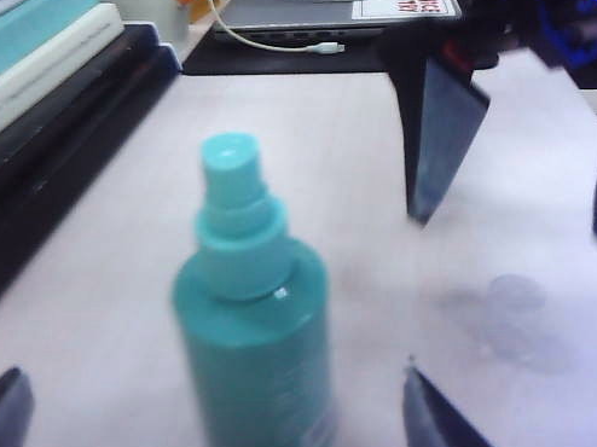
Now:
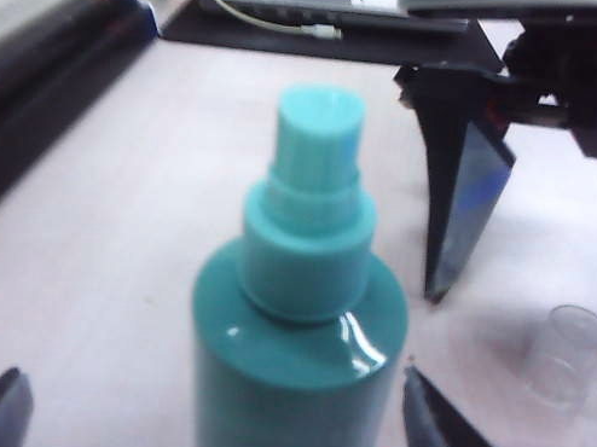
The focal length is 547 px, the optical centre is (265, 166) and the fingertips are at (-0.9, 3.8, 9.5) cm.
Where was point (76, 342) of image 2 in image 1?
[116, 341]
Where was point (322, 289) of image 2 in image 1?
[251, 274]
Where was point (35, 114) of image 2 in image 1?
[76, 156]
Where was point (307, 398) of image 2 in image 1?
[252, 352]
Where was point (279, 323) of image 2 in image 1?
[229, 303]
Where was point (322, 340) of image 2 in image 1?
[260, 310]
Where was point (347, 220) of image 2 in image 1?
[263, 222]
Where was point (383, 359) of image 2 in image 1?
[308, 316]
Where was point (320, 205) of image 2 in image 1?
[240, 216]
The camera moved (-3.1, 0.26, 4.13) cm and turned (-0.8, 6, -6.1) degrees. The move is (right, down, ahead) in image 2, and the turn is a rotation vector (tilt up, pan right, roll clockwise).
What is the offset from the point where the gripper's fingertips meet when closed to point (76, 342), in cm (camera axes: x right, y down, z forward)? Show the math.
In image 1: (116, 341)
Lens distortion: small
With the camera's turn undone = (116, 341) rotated by (0.8, -6, 6.1) degrees = (35, 318)
Parallax in x = 35 - 76 = -41 px
Pixels from centre = 35 - 265 = -230 px
Depth = (focal length · move right - pixels from centre · move ahead) / parallax = (547 · (-3.1) - (-230) · 4.13) / (-41) = (-1695.7 - (-949.9)) / (-41) = -745.8 / (-41) = 18.2 cm
Right of the camera = (x - centre x) · depth / focal length = (76 - 265) · 18.2 / 547 = -6.3 cm
Down from the camera = (y - centre y) · depth / focal length = (342 - 166) · 18.2 / 547 = 5.9 cm
Offset = (right, down, depth) - fingertips = (-6.3, 5.9, 18.2) - (-0.9, 3.8, 9.5) = (-5.4, 2.1, 8.7) cm
Between the fingers? no
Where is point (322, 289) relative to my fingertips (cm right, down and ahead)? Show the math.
In image 1: (251, 274)
Lens distortion: small
With the camera's turn undone = (251, 274) rotated by (0.8, -6, 6.1) degrees = (182, 262)
Parallax in x = 182 - 322 = -140 px
Pixels from centre = 182 - 265 = -83 px
Depth = (focal length · move right - pixels from centre · move ahead) / parallax = (547 · (-3.1) - (-83) · 4.13) / (-140) = (-1695.7 - (-342.79)) / (-140) = -1352.91 / (-140) = 9.7 cm
Right of the camera = (x - centre x) · depth / focal length = (322 - 265) · 9.7 / 547 = 1.0 cm
Down from the camera = (y - centre y) · depth / focal length = (289 - 166) · 9.7 / 547 = 2.2 cm
Offset = (right, down, depth) - fingertips = (1.0, 2.2, 9.7) - (-0.9, 3.8, 9.5) = (1.9, -1.6, 0.2) cm
Between the fingers? maybe
